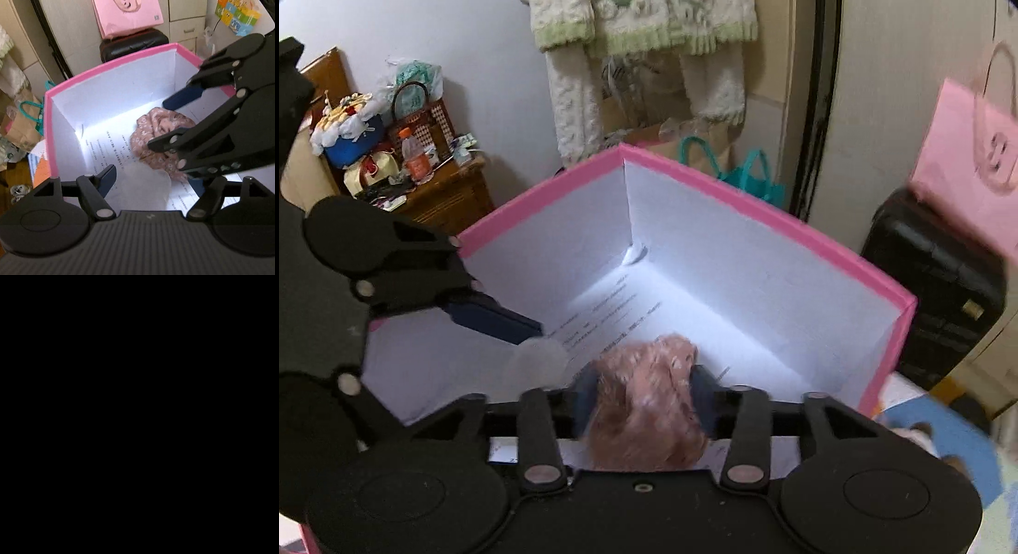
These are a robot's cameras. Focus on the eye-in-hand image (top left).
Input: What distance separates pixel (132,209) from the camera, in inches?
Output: 8 in.
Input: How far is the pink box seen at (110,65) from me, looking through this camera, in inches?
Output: 8 in.
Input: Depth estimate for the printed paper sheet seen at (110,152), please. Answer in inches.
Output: 10 in.
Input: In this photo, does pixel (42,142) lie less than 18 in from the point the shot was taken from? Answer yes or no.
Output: Yes.
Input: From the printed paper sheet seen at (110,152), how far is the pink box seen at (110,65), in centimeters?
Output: 13 cm.
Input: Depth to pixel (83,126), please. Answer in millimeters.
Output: 265 mm.
